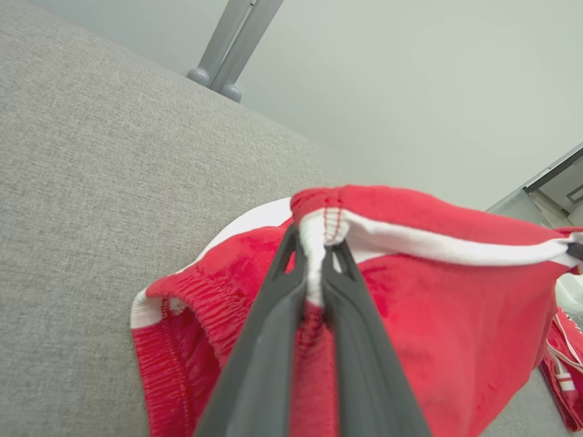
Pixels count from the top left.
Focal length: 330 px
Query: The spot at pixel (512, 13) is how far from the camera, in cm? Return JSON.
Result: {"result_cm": 61.0}
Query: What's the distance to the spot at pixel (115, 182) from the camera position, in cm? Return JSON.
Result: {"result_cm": 18.5}
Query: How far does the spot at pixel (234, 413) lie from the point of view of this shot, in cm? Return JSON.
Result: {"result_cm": 5.3}
